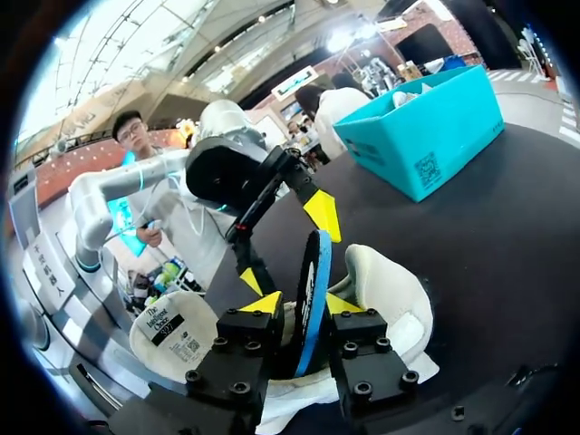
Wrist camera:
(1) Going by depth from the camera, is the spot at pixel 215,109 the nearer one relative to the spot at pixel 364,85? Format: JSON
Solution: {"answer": true}
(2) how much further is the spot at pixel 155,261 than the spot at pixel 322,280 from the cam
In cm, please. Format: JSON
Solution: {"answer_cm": 163.1}
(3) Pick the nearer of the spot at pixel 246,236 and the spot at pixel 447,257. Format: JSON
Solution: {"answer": "spot at pixel 447,257"}
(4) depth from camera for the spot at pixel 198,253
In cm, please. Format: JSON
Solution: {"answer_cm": 80.3}
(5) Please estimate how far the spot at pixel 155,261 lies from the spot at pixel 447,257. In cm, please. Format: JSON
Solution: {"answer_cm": 246.8}
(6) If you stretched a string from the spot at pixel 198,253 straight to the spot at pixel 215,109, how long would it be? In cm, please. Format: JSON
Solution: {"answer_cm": 71.6}
